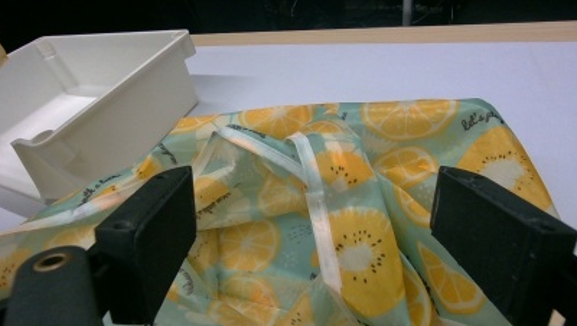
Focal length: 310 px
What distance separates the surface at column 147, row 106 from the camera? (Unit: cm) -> Somewhere near 30.9 cm.
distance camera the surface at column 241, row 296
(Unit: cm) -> Estimated at 19.1 cm.
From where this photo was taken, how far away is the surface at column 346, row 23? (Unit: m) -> Looks like 1.680 m.
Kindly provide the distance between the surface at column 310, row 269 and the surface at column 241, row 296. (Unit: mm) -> roughly 46 mm
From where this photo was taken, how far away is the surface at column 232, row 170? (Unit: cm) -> About 19.2 cm from the camera.
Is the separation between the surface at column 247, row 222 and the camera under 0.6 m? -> yes
